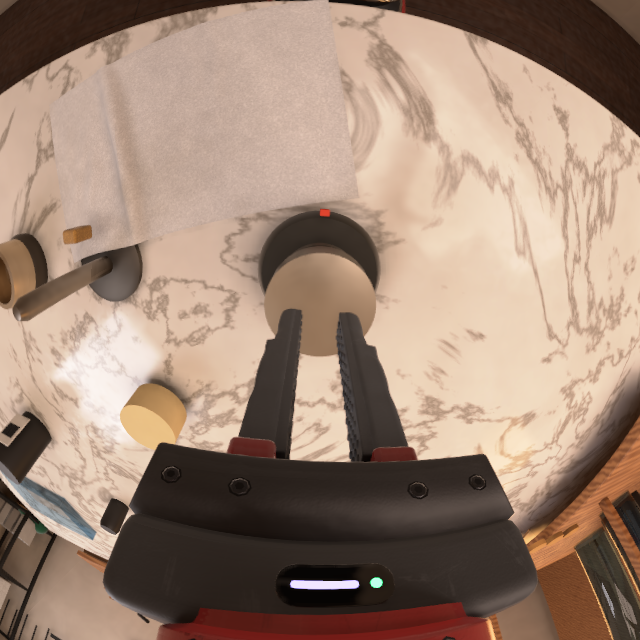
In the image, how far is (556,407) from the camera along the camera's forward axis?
47.9 cm

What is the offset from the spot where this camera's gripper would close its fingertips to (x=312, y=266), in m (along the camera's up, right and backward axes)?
(0.044, -0.006, -0.056)

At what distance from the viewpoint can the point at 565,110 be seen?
0.800 ft

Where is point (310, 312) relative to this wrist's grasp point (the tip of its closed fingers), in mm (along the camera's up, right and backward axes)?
(8, -8, -72)

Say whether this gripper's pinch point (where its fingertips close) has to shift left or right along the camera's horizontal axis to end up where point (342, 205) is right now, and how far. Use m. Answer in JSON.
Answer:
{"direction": "right", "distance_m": 0.026}

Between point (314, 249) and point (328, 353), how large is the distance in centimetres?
9.1

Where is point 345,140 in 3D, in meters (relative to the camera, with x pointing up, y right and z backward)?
(0.203, 0.029, -0.289)

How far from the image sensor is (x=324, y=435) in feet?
1.562

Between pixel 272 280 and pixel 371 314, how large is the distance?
0.086m

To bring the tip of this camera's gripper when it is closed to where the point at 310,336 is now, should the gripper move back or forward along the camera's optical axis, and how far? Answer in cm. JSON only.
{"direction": "forward", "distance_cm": 8.1}

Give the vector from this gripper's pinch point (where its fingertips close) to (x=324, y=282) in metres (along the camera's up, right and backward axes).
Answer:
(0.032, 0.004, -0.061)

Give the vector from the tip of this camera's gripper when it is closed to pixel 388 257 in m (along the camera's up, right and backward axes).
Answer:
(0.079, 0.085, -0.181)

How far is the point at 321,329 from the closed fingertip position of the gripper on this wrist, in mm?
79

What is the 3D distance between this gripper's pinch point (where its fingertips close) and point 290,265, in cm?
7.4

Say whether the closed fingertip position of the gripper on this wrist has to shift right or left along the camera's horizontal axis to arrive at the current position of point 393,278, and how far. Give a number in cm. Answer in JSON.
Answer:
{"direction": "right", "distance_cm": 9.3}

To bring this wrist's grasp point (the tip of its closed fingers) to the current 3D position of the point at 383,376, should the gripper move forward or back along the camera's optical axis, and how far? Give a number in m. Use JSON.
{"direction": "back", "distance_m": 0.059}

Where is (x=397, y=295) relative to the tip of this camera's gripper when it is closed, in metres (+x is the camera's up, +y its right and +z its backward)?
(0.034, 0.101, -0.202)

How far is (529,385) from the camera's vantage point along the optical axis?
0.446m

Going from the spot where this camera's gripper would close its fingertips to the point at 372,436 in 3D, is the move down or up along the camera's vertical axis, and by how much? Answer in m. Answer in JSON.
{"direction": "down", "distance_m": 0.032}

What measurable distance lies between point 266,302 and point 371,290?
8.6 centimetres
